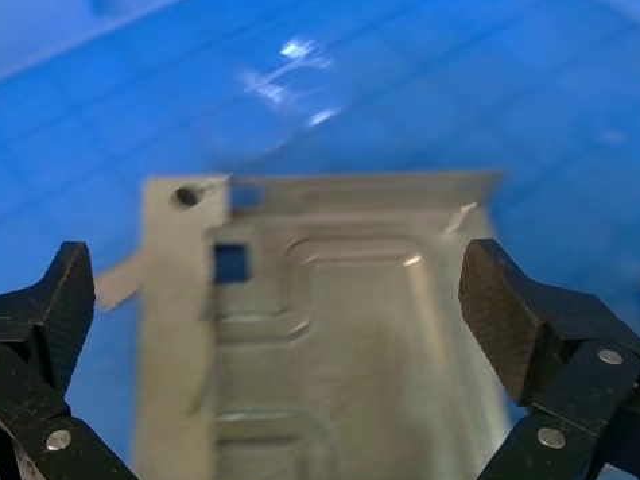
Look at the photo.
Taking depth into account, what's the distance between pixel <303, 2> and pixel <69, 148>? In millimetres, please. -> 205 millimetres
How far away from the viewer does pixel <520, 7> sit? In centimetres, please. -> 44.4 centimetres
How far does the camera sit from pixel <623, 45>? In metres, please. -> 0.429 metres
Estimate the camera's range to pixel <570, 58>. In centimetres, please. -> 41.9 centimetres
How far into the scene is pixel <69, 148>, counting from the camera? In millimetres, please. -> 340 millimetres
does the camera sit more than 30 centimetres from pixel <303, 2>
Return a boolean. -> True
